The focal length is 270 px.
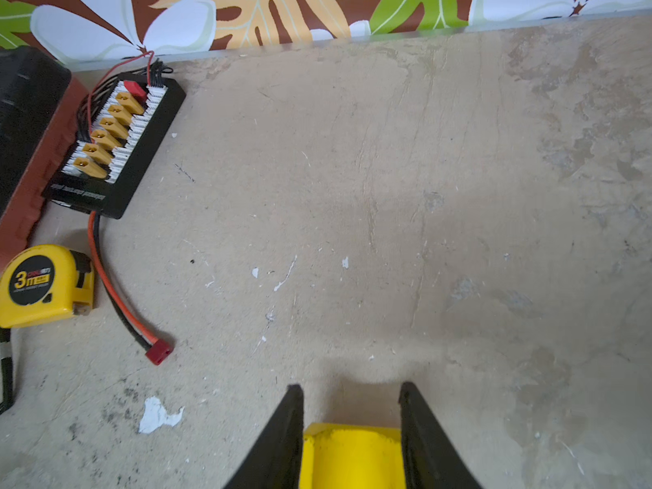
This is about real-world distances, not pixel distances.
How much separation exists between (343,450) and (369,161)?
19.6cm

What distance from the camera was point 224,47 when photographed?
342 mm

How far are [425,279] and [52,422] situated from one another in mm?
280

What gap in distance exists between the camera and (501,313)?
18.1 centimetres

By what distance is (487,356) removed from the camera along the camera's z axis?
0.17m

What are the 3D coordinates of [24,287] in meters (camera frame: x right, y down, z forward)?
(-0.217, 0.029, 0.219)

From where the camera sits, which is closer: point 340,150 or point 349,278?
point 349,278

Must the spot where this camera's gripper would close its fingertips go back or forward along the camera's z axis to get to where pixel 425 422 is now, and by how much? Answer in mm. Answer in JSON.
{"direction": "back", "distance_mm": 23}

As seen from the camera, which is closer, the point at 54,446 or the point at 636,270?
the point at 636,270

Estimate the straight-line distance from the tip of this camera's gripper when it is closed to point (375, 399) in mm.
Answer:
99

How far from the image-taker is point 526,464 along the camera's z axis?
0.15 metres

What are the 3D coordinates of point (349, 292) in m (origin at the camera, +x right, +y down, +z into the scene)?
(0.018, 0.034, 0.204)

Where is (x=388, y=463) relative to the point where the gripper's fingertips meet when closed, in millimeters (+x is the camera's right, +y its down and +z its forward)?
(26, 58, 48)

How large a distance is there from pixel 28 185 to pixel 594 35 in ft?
1.75

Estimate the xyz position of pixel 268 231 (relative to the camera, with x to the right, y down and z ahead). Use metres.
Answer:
(-0.046, -0.010, 0.232)

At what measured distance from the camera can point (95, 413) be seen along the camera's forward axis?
0.21 meters

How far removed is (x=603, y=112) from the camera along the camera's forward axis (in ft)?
0.71

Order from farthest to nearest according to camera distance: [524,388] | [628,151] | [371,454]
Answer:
[628,151]
[524,388]
[371,454]

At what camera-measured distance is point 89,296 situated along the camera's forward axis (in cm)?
22.9

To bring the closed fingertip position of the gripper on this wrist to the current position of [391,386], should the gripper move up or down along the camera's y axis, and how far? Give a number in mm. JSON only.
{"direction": "down", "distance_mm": 37}

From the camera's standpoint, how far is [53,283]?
217 millimetres

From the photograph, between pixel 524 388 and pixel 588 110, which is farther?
pixel 588 110

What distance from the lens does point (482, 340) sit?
7.01 inches

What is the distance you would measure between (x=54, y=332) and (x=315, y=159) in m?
0.24

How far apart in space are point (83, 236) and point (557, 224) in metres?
0.39

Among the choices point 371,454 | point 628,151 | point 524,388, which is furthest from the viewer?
point 628,151

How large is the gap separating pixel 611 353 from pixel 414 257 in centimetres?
13.6
